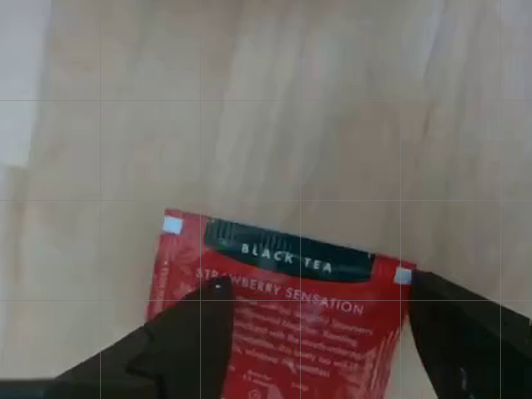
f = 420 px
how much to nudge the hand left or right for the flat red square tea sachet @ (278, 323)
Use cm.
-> left by 1 cm
